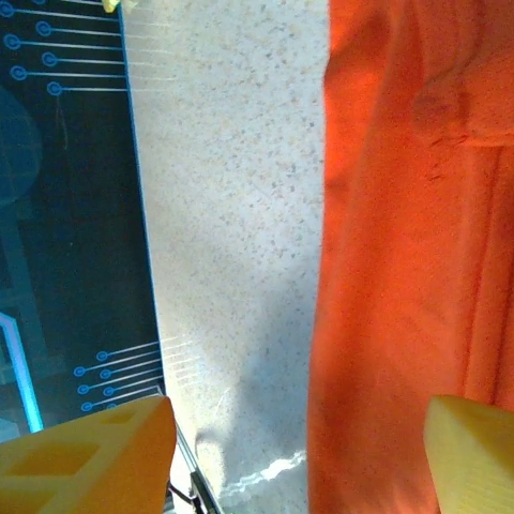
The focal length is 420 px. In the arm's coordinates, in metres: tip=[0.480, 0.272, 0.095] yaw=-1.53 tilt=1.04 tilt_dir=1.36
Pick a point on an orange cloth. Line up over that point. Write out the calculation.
Orange cloth: at (478, 268)
Going straight down, the gripper lands at: (504, 339)
Gap right in the picture ≈ -0.010 m
Gap up in the picture ≈ 0.020 m
Picture right, in the arm's axes = (cos(yaw), sin(yaw)) = (cos(-1.53), sin(-1.53)) = (0.041, -0.999)
Picture up, in the arm's axes = (-sin(yaw), cos(yaw)) = (0.999, 0.041)
Move = gap right × picture right + gap up × picture up = -0.010 × (0.041, -0.999) + 0.020 × (0.999, 0.041) = (0.020, 0.011) m
Goal = tip + move = (0.480, 0.272) + (0.020, 0.011) = (0.500, 0.283) m
Distance to move = √(0.020² + 0.011²) = 0.023 m
Lined up already (within 0.02 m)? 0.023 ≥ 0.02, so no
